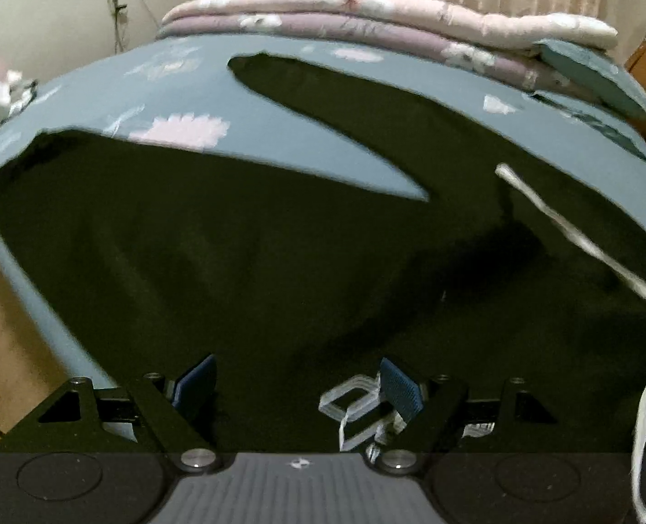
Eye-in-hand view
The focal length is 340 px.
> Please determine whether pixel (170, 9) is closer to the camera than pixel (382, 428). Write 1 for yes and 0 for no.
0
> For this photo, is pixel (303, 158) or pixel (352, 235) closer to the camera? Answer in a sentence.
Pretty sure it's pixel (352, 235).
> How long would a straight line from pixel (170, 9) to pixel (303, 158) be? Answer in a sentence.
That's roughly 87.9 in.
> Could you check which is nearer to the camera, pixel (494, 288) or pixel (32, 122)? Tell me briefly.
Going with pixel (494, 288).
